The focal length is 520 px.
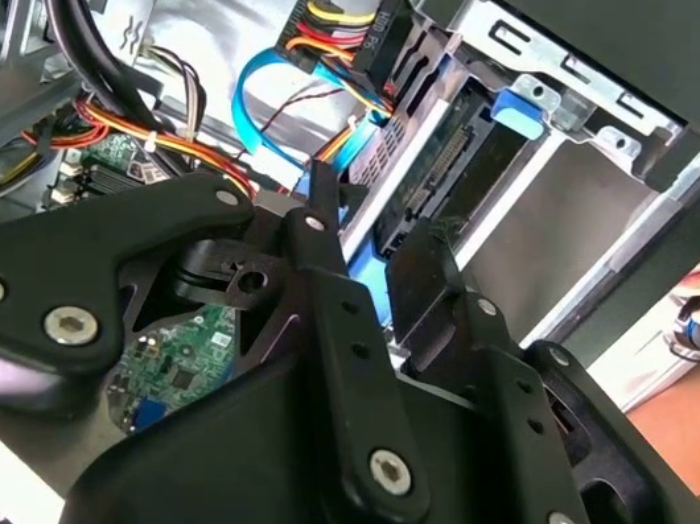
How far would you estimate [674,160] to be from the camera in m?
0.17

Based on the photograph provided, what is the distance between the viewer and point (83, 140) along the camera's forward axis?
0.916ft

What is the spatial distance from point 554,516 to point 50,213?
0.09 meters

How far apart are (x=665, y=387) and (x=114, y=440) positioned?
1.653 ft

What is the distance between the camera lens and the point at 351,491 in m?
0.06

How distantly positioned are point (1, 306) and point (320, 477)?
1.77 inches

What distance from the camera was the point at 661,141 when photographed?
0.558ft

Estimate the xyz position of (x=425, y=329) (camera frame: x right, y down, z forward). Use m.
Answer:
(0.019, 0.017, 0.131)

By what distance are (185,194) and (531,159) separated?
0.417 ft

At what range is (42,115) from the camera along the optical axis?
0.24 m

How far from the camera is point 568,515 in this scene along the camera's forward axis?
7.3 cm

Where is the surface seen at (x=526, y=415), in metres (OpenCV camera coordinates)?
(0.029, 0.026, 0.089)

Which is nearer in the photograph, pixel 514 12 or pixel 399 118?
pixel 514 12

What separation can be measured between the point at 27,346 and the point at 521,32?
143mm

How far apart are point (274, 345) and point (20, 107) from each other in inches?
8.04

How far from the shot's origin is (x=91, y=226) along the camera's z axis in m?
0.08

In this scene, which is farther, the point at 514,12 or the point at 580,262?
the point at 580,262

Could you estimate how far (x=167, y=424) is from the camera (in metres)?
0.07

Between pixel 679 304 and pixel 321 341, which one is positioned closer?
pixel 321 341

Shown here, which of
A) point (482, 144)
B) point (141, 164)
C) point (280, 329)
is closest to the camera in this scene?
point (280, 329)

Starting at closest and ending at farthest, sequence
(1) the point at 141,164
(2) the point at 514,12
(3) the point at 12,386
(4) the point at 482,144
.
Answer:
(3) the point at 12,386, (2) the point at 514,12, (4) the point at 482,144, (1) the point at 141,164

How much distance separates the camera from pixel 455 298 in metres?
0.13

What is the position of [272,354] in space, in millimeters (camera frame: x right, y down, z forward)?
(-14, 17, 97)
